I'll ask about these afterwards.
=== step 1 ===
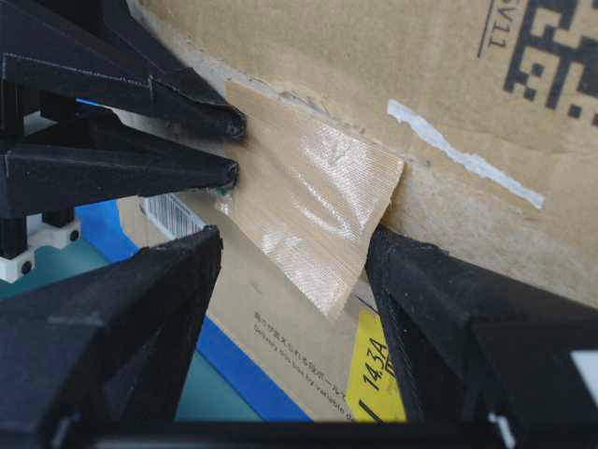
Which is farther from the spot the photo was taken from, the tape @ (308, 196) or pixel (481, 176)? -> The tape @ (308, 196)
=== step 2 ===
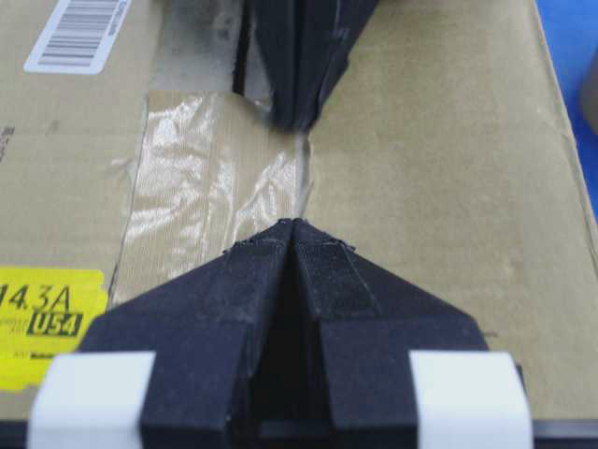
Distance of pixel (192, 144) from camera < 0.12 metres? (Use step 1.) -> No
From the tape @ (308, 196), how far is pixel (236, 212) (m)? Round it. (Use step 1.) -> 0.03 metres
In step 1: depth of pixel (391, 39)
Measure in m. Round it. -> 0.11 metres
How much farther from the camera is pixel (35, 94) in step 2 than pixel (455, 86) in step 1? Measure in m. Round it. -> 0.05 metres
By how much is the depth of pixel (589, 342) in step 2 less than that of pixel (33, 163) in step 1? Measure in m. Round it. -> 0.02 metres
